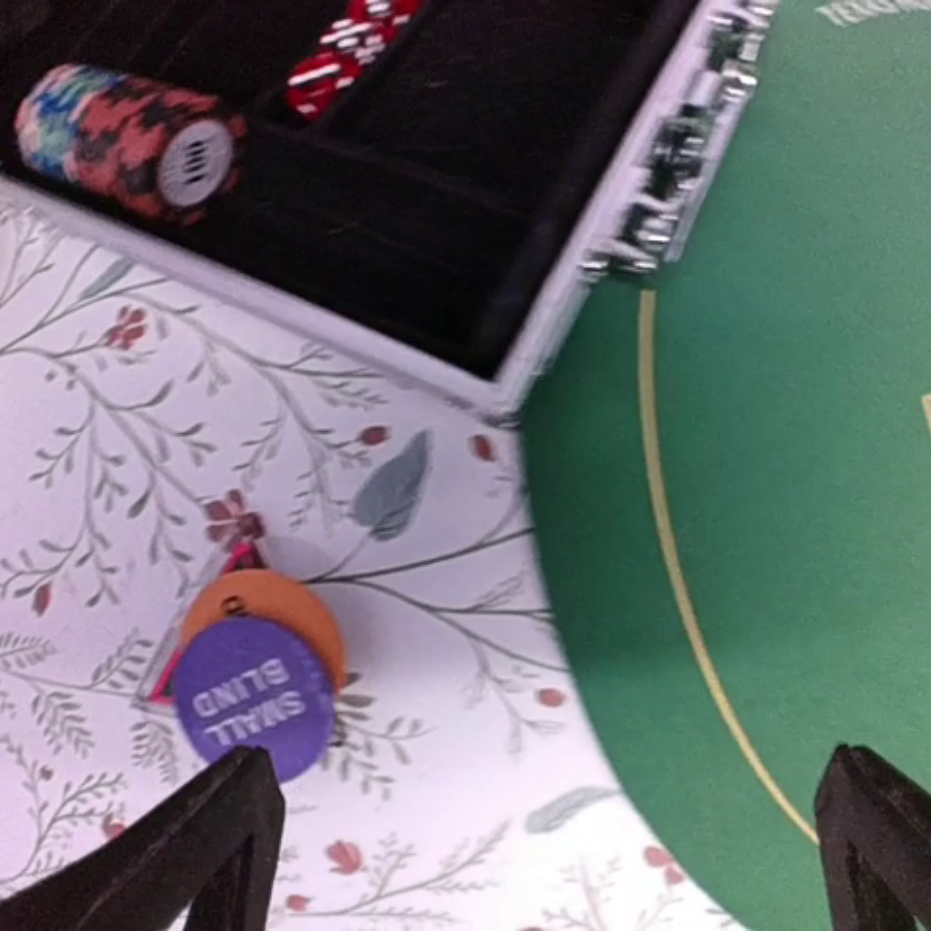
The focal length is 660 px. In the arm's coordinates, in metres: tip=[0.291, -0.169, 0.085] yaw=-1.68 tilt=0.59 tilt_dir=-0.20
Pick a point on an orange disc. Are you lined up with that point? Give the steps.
Orange disc: pixel (262, 592)
Spot straight below the gripper: (534, 689)
Offset right in the picture ≈ -0.072 m
Offset up in the picture ≈ 0.025 m
Picture right, in the arm's axes = (cos(yaw), sin(yaw)) = (cos(-1.68), sin(-1.68)) = (-0.109, -0.994)
Picture up, in the arm's axes = (-sin(yaw), cos(yaw)) = (0.994, -0.109)
Move = offset right × picture right + offset up × picture up = -0.072 × (-0.109, -0.994) + 0.025 × (0.994, -0.109) = (0.033, 0.069) m
New position = tip + move = (0.291, -0.169) + (0.033, 0.069) = (0.324, -0.100) m
Distance to move = √(0.033² + 0.069²) = 0.076 m
Lined up (within 0.02 m)? 0.076 ≥ 0.02, so no
